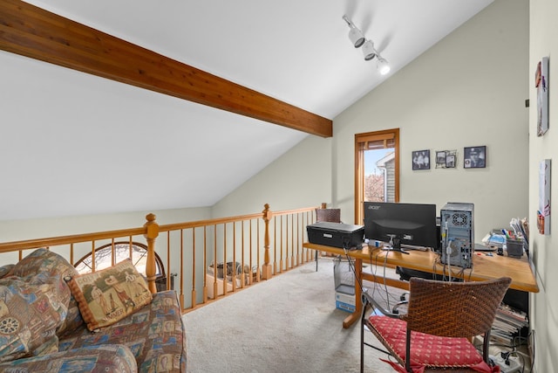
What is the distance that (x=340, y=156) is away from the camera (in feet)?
15.6

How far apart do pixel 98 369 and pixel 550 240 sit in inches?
77.6

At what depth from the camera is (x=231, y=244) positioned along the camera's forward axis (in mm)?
6344

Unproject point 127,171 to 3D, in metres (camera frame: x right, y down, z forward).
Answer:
(-2.12, -0.21, 3.69)

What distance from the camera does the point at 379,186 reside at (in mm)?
4461

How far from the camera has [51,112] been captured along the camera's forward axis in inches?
93.5

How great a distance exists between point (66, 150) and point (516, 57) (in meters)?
5.41

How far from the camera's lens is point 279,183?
5469 millimetres

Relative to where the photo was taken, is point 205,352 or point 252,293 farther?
point 252,293

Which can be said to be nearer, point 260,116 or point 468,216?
point 468,216

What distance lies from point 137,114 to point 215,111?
0.89m

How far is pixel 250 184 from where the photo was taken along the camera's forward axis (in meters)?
5.89

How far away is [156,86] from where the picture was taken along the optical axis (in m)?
2.37

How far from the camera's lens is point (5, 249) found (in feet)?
5.53

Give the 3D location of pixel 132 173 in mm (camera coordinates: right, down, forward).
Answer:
(-2097, -188, 3781)

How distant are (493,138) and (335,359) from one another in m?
3.37

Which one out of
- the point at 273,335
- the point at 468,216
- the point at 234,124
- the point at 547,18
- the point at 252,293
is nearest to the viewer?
the point at 547,18

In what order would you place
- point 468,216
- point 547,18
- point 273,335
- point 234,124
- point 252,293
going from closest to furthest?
point 547,18
point 468,216
point 273,335
point 252,293
point 234,124

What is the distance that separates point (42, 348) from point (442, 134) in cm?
453

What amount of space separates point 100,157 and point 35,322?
95.9 inches

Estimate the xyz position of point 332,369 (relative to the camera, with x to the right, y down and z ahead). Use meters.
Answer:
(0.38, 1.30, 1.88)

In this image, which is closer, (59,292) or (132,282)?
(59,292)

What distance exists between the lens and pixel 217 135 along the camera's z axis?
379 cm
